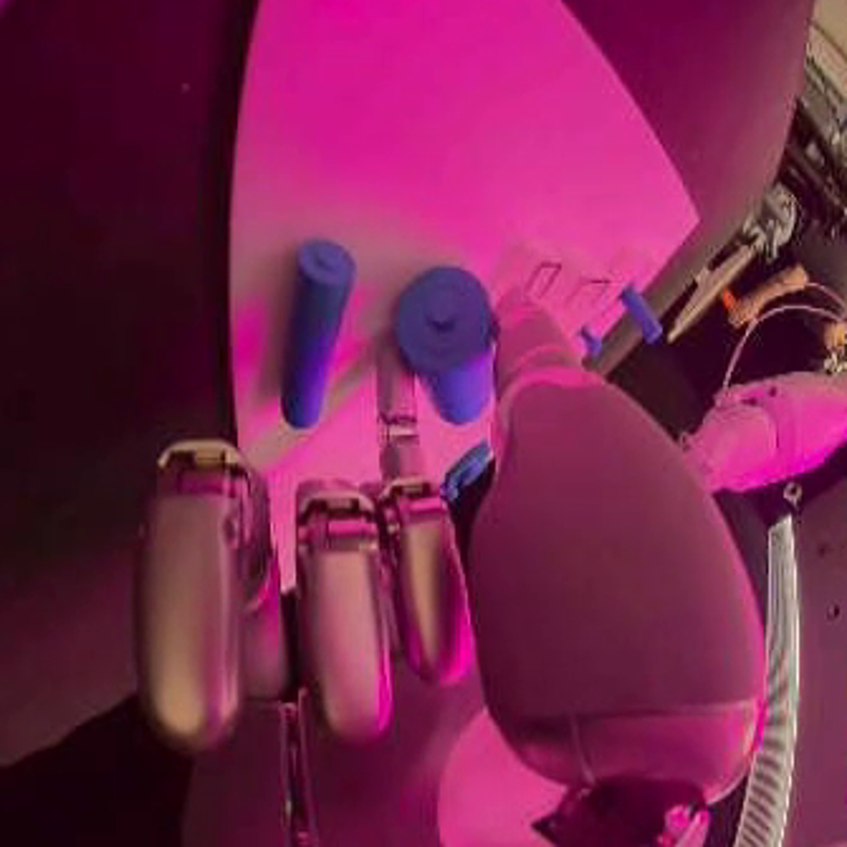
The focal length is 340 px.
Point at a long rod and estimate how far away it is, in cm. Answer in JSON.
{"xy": [317, 329], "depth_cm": 7.9}
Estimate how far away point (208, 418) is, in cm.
9.9
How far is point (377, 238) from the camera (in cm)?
9.5
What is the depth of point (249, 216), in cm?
6.3
